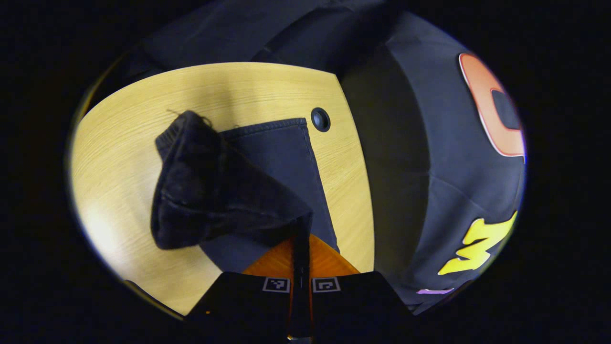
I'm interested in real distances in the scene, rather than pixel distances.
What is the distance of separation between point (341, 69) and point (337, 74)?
0.021 meters

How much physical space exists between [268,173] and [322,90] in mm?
265

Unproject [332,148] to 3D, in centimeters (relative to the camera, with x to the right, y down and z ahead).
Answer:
(6.1, -6.4, 31.5)

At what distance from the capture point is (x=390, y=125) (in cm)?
29.7

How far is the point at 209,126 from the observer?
153 millimetres

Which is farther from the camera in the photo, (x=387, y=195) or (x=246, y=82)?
(x=387, y=195)

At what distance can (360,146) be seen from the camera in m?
0.401

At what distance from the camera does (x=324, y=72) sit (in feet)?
1.060

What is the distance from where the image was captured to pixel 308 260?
9.7 centimetres

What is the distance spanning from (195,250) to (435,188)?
0.460m

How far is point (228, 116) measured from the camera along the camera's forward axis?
0.565 ft

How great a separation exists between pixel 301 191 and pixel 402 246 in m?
0.394

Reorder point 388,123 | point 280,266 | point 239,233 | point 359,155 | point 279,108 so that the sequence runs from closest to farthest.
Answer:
point 280,266 < point 239,233 < point 279,108 < point 388,123 < point 359,155

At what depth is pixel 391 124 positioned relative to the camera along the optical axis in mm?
295

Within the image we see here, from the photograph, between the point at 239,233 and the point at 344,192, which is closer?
the point at 239,233

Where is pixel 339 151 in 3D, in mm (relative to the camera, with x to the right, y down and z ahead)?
(78, -58, 329)

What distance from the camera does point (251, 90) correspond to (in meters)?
0.193
